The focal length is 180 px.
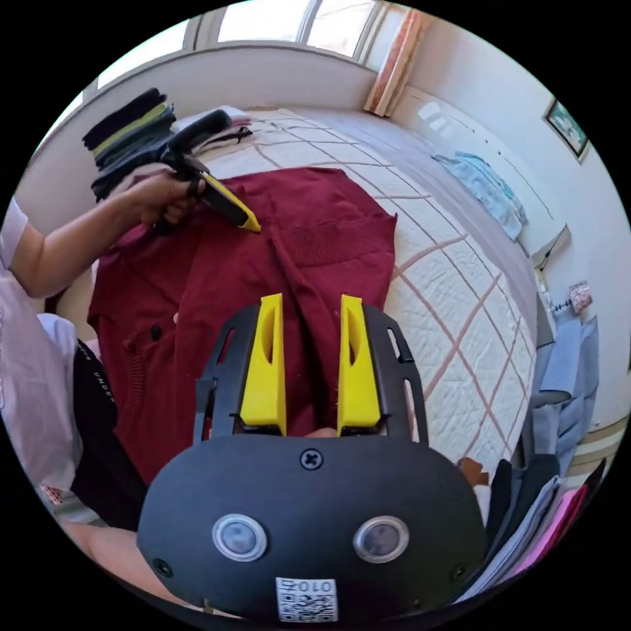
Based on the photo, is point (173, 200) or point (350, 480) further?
point (173, 200)

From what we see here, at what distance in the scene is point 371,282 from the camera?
0.985ft

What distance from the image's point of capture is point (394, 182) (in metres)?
0.513

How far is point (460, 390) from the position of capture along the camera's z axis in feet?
0.978

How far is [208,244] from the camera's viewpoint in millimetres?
251

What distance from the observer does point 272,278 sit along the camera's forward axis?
9.86 inches

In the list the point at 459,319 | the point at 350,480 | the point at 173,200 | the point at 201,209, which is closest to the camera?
the point at 350,480

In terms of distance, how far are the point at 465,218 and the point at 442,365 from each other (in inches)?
29.76

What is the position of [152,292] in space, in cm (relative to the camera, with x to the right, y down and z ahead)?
(-25.5, -4.7, 21.7)

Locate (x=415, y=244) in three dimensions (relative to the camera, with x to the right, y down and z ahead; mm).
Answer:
(252, -199, 404)

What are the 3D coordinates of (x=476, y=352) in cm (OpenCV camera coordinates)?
(38.4, 7.2, 34.0)

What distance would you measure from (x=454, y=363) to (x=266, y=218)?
46.8 centimetres

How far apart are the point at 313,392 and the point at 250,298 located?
0.150m

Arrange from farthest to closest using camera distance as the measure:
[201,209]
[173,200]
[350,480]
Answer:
[201,209], [173,200], [350,480]

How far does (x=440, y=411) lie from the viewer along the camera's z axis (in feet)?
0.901

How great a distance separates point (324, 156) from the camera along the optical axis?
0.479 metres

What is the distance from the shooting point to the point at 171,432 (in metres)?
0.174

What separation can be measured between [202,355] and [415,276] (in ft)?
1.371

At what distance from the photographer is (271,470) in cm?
4.2

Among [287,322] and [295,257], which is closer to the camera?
[287,322]

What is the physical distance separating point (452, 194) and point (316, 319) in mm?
1084

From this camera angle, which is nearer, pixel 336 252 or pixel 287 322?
pixel 287 322

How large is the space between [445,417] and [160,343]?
1.635 ft
